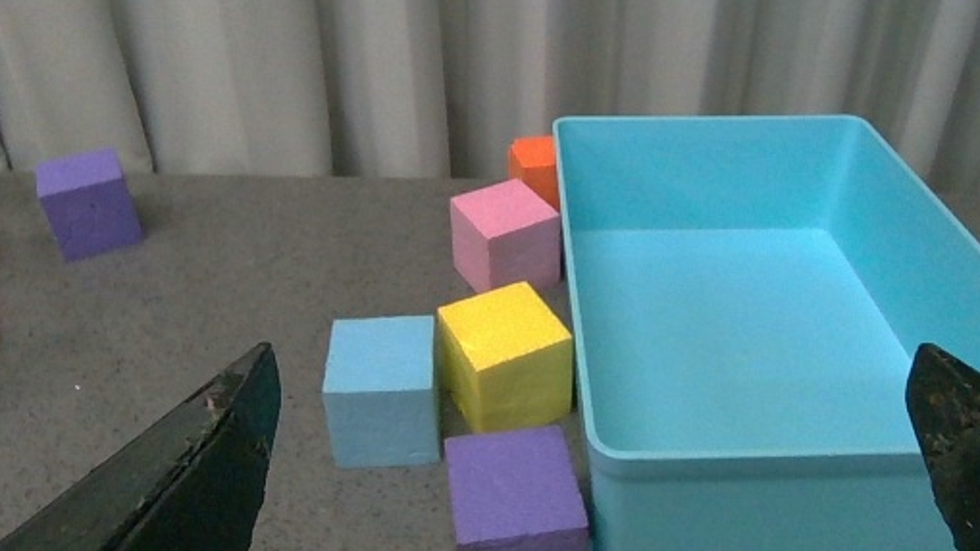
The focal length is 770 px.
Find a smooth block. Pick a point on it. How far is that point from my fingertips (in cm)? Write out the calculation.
Where the fingertips would meet: at (575, 364), depth ≈ 10.0 cm
Smooth block: at (380, 386), depth ≈ 40.7 cm
Forward = object depth - fingertip depth = 40.7 - 10.0 = 30.7 cm
Right of the fingertips ≈ -8.0 cm
Down from the fingertips ≈ 8.0 cm
Distance = √(forward² + right² + down²) = √(30.7² + (-8.0)² + 8.0²) = 32.7 cm
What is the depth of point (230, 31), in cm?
64.0
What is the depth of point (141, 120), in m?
0.712
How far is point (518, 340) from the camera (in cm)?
43.3
